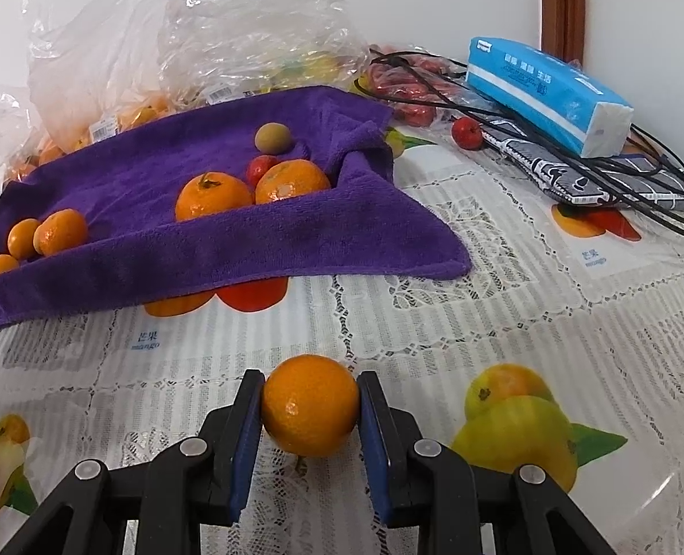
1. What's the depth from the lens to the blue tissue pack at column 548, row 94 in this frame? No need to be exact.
Estimated at 231 mm.
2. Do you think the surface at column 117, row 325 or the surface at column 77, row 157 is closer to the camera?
That's the surface at column 117, row 325.
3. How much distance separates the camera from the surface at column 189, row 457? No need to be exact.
Depth: 68 mm.
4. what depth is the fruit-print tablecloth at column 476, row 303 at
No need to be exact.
157 mm.
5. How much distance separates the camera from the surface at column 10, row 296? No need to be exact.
152 mm from the camera.
